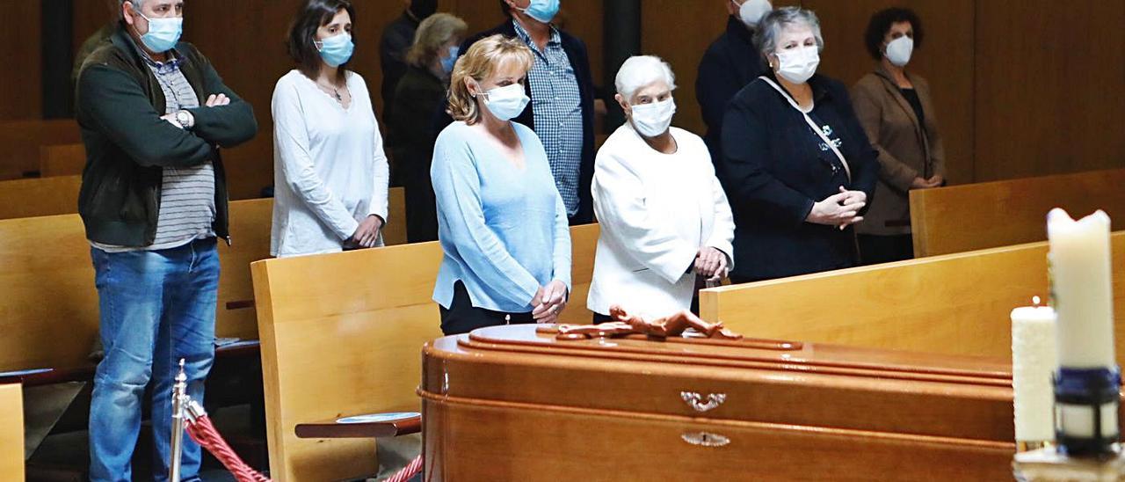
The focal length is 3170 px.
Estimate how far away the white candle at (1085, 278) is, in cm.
230.5
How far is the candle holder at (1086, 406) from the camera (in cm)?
233.8
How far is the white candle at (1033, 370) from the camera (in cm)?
263.9
